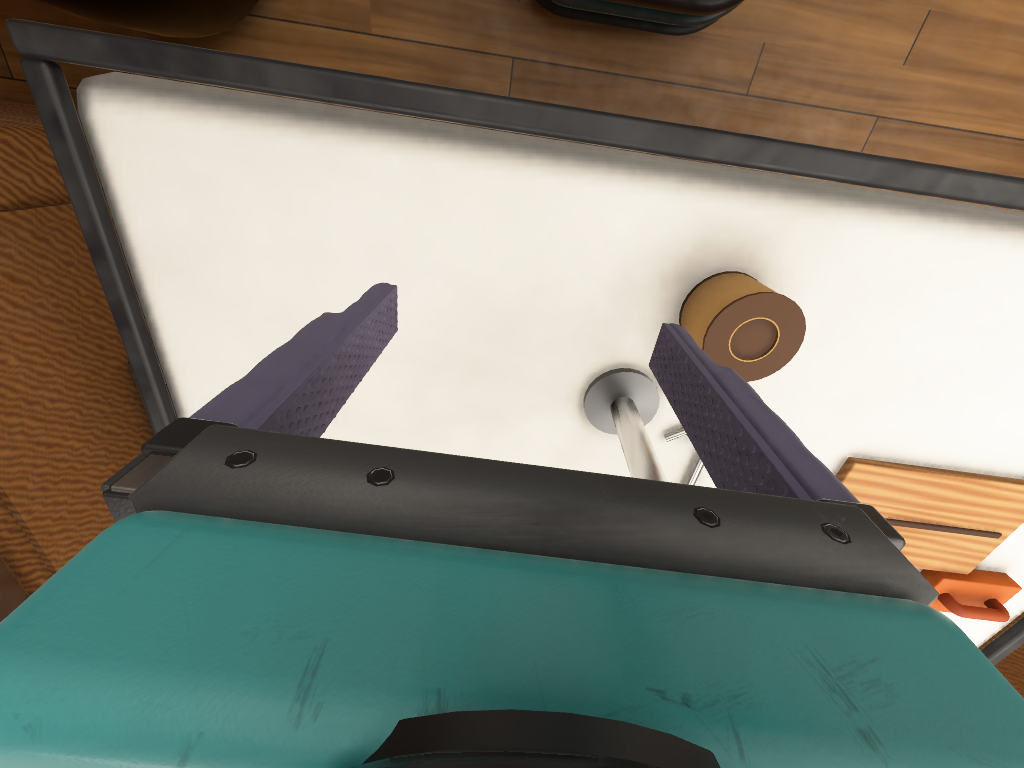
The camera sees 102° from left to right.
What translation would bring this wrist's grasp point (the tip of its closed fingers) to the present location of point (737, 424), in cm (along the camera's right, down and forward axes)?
(6.3, 4.1, -7.7)

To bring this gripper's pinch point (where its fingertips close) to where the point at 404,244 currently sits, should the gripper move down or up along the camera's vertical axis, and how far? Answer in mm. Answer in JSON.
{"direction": "up", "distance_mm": 86}

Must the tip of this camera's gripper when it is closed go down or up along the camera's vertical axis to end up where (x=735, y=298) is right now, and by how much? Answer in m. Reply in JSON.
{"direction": "up", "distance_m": 0.033}

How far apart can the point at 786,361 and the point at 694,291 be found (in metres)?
0.089

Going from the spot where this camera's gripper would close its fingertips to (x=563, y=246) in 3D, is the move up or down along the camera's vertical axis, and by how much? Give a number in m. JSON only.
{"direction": "up", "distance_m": 0.084}

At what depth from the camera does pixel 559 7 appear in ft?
2.795

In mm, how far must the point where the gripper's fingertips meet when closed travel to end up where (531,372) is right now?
191

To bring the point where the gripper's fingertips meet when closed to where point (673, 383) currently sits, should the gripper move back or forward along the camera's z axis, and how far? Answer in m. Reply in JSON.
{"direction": "back", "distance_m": 0.026}

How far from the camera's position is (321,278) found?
35.8 cm

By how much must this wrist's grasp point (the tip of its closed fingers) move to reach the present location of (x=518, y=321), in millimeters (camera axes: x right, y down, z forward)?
(-2, -27, 165)

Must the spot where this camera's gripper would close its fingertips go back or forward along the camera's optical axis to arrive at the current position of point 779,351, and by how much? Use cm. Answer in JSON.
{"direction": "forward", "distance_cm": 10.6}

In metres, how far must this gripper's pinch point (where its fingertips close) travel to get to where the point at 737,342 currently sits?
0.194

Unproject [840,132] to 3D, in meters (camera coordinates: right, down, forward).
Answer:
(0.815, -0.624, 1.028)

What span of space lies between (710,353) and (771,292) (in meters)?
0.057

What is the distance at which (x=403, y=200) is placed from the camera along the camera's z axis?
325 millimetres

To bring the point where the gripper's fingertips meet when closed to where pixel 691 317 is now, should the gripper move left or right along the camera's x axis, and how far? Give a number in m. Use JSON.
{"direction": "right", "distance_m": 0.139}

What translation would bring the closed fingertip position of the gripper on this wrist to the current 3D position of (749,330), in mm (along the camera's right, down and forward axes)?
(169, -11, 102)

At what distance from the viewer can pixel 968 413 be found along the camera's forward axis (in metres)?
0.402

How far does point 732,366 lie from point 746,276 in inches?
3.04

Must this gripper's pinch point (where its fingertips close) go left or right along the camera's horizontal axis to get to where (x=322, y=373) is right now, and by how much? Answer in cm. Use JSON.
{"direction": "left", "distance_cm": 6.5}
